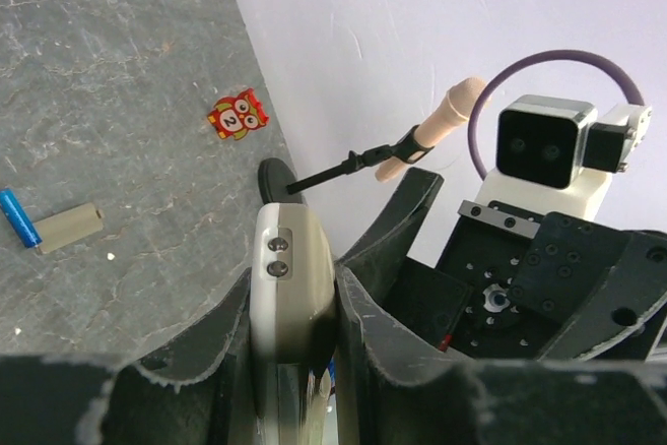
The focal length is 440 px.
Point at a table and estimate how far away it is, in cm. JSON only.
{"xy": [70, 79], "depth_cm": 38.4}
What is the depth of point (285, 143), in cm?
78.6
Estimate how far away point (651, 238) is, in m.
0.181
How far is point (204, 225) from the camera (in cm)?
50.1
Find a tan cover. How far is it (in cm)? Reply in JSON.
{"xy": [70, 228], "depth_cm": 33.8}
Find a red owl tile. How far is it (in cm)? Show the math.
Pixel: (237, 114)
Opposite edges: (227, 97), (247, 134)
Apparent span = √((247 − 227)² + (134 − 97)²) = 42 px
True span ≈ 5.3 cm
Depth = focal length × true span / apparent span = 440 × 5.3 / 42 = 55.5 cm
